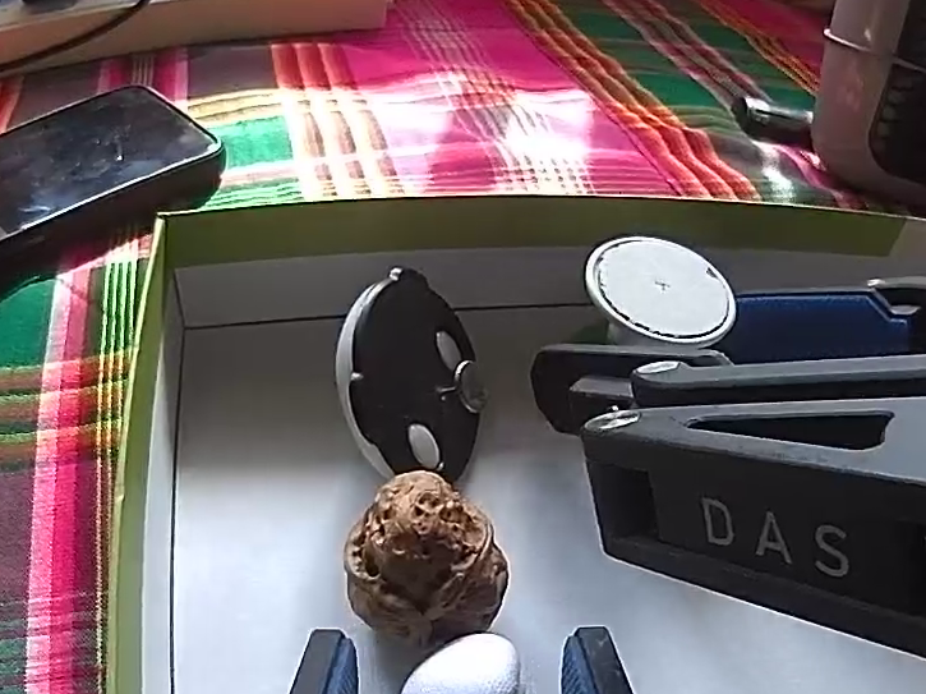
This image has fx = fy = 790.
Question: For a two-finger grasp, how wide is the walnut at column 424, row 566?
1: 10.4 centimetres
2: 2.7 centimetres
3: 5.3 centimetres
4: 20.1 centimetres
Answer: 2

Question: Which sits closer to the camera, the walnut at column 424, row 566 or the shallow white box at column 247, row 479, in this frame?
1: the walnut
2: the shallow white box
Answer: 1

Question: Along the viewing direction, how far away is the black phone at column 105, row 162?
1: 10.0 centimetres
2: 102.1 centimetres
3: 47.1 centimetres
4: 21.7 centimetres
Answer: 4

